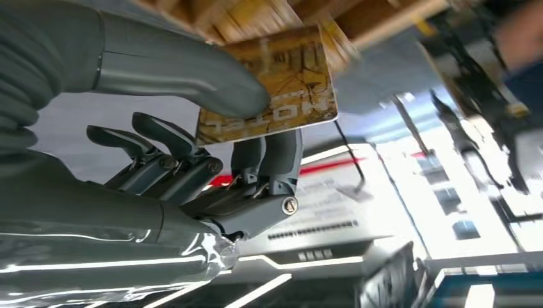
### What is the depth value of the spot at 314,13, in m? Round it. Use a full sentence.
The spot at 314,13 is at a depth of 0.24 metres.

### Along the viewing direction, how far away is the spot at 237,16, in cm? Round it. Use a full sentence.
The spot at 237,16 has a depth from the camera of 24 centimetres.

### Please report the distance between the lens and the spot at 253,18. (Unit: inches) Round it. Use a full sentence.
From the viewpoint of this photo, the spot at 253,18 is 9 inches away.

